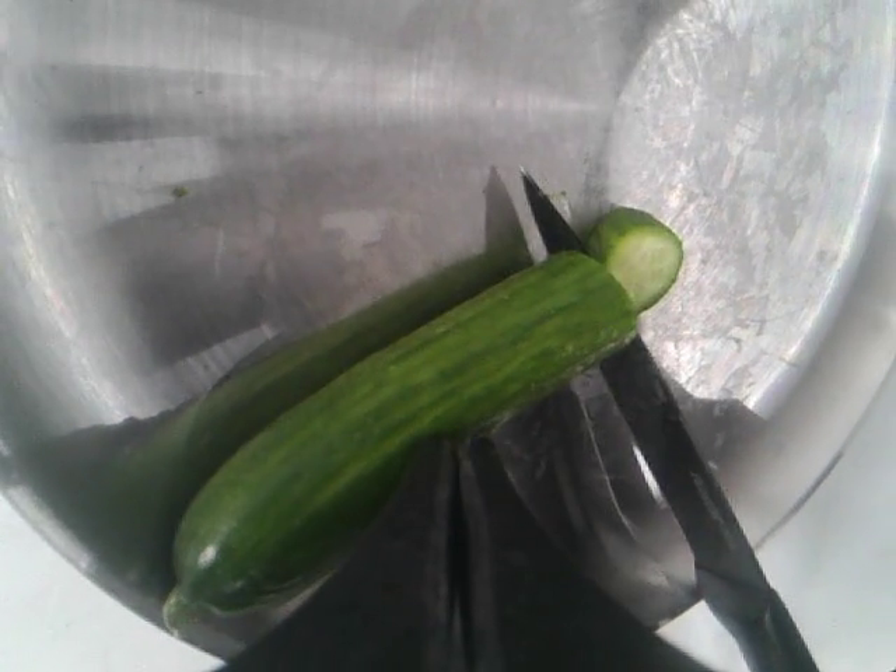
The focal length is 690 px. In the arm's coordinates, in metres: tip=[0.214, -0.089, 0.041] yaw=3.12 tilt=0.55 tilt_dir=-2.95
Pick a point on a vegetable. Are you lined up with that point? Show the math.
Vegetable: at (419, 413)
Spot straight below the gripper: (387, 431)
Error right in the image ≈ -0.008 m (measured parallel to the ground, though from here the point appears right of the landing spot)
Error up in the image ≈ 0.016 m
Image right, in the arm's axes = (cos(yaw), sin(yaw)) = (cos(3.12), sin(3.12)) = (-1.000, 0.022)
Image up, in the arm's axes = (-sin(yaw), cos(yaw)) = (-0.022, -1.000)
Move = error right × image right + error up × image up = -0.008 × (-1.000, 0.022) + 0.016 × (-0.022, -1.000) = (0.008, -0.016) m
New position = tip + move = (0.214, -0.089) + (0.008, -0.016) = (0.222, -0.105) m
Distance to move = √(0.008² + (-0.016)²) = 0.018 m
Lined up (within 0.02 m)? 0.018 < 0.02, so yes
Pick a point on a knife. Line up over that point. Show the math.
Knife: at (658, 419)
Spot straight below the gripper: (387, 431)
Error right in the image ≈ 0.056 m
Error up in the image ≈ -0.002 m
Image right, in the arm's axes = (cos(yaw), sin(yaw)) = (cos(3.12), sin(3.12)) = (-1.000, 0.022)
Image up, in the arm's axes = (-sin(yaw), cos(yaw)) = (-0.022, -1.000)
Move = error right × image right + error up × image up = 0.056 × (-1.000, 0.022) + (-0.002) × (-0.022, -1.000) = (-0.056, 0.003) m
New position = tip + move = (0.214, -0.089) + (-0.056, 0.003) = (0.158, -0.086) m
Distance to move = √((-0.056)² + 0.003²) = 0.056 m
Lined up already (within 0.02 m)? 0.056 ≥ 0.02, so no
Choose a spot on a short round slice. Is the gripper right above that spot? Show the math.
Short round slice: at (637, 252)
Spot straight below the gripper: (387, 431)
Error right in the image ≈ 0.052 m
Error up in the image ≈ 0.035 m
Image right, in the arm's axes = (cos(yaw), sin(yaw)) = (cos(3.12), sin(3.12)) = (-1.000, 0.022)
Image up, in the arm's axes = (-sin(yaw), cos(yaw)) = (-0.022, -1.000)
Move = error right × image right + error up × image up = 0.052 × (-1.000, 0.022) + 0.035 × (-0.022, -1.000) = (-0.053, -0.034) m
New position = tip + move = (0.214, -0.089) + (-0.053, -0.034) = (0.161, -0.123) m
Distance to move = √((-0.053)² + (-0.034)²) = 0.063 m
Lined up (within 0.02 m)? 0.063 ≥ 0.02, so no
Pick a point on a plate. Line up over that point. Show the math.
Plate: at (756, 168)
Spot straight below the gripper: (387, 431)
Error right in the image ≈ 0.105 m
Error up in the image ≈ 0.050 m
Image right, in the arm's axes = (cos(yaw), sin(yaw)) = (cos(3.12), sin(3.12)) = (-1.000, 0.022)
Image up, in the arm's axes = (-sin(yaw), cos(yaw)) = (-0.022, -1.000)
Move = error right × image right + error up × image up = 0.105 × (-1.000, 0.022) + 0.050 × (-0.022, -1.000) = (-0.106, -0.048) m
New position = tip + move = (0.214, -0.089) + (-0.106, -0.048) = (0.108, -0.137) m
Distance to move = √((-0.106)² + (-0.048)²) = 0.116 m
Lined up already (within 0.02 m)? 0.116 ≥ 0.02, so no
